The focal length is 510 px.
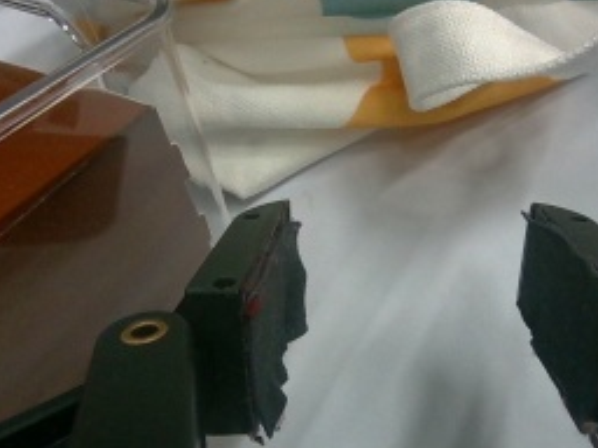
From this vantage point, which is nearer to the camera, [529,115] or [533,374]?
[533,374]

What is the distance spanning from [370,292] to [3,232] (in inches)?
3.47

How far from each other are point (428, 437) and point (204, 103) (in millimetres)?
110

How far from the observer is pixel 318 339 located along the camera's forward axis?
13.4 centimetres

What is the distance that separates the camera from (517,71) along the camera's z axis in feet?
0.332

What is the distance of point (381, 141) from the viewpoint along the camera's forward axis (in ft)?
0.599

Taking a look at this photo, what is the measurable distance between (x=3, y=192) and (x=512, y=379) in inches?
4.49

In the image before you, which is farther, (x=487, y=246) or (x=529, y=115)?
(x=529, y=115)

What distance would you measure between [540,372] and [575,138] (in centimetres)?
9.5

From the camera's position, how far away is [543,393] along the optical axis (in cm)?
11.6

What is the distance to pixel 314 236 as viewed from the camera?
0.516 feet

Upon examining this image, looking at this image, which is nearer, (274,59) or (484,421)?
(484,421)

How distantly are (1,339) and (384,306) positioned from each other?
0.284 feet

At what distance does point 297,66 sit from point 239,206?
49 mm

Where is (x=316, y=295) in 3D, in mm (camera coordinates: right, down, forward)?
(5, 20, 143)

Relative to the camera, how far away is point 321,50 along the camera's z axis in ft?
0.536

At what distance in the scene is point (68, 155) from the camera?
0.316 ft

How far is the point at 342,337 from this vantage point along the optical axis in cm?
13.3

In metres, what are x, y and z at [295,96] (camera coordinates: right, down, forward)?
(-0.001, -0.039, 0.155)

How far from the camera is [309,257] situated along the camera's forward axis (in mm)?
152

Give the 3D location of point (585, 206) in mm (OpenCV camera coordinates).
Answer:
(91, -6, 152)

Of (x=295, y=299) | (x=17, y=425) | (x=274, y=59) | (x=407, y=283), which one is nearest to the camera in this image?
(x=17, y=425)

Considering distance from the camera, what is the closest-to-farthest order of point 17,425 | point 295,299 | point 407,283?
point 17,425, point 295,299, point 407,283
